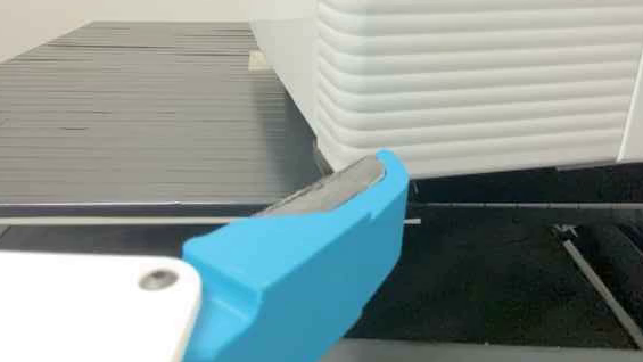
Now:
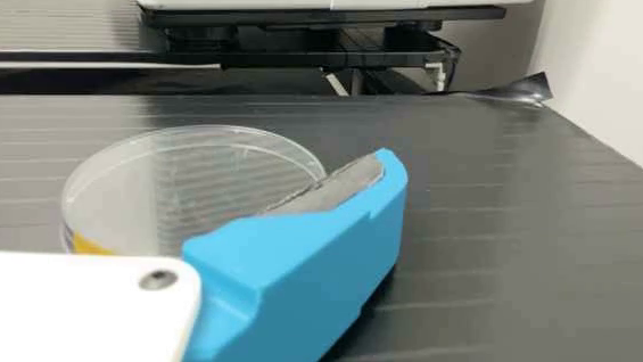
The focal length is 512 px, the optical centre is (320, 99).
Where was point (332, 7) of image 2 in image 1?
[620, 160]
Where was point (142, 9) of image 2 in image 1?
[329, 168]
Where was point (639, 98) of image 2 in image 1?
out of view
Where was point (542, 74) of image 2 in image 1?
out of view
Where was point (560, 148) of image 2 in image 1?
out of view
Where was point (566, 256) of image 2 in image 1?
out of view
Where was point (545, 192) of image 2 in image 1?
out of view
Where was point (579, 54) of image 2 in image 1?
out of view
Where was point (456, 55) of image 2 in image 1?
out of view
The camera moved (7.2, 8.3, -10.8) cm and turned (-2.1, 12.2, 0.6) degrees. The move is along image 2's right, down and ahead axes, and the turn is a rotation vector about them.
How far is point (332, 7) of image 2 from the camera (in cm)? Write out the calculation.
Match in image 1: (620, 160)
Lens distortion: small
Corrected for the turn = (620, 160) rotated by (2.1, -12.2, -0.6) degrees = (488, 134)
Shift in x = 488 - 332 = 156 px
Pixels from centre = 488 - 320 = 168 px
Depth = (focal length * move right - pixels from centre * move ahead) / shift = (512 * 7.2 - 168 * (-10.8)) / 156 = (3686.4 - (-1814.4)) / 156 = 5500.8 / 156 = 35.3 cm
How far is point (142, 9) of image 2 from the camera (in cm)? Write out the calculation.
Match in image 1: (329, 168)
Lens distortion: small
Corrected for the turn = (329, 168) rotated by (2.1, -12.2, -0.6) degrees = (220, 151)
Shift in y = 151 - 9 = 142 px
Pixels from centre = 151 - 99 = 52 px
Depth = (focal length * move down - pixels from centre * move ahead) / shift = (512 * 8.3 - 52 * (-10.8)) / 142 = (4249.6 - (-561.6)) / 142 = 4811.2 / 142 = 33.9 cm
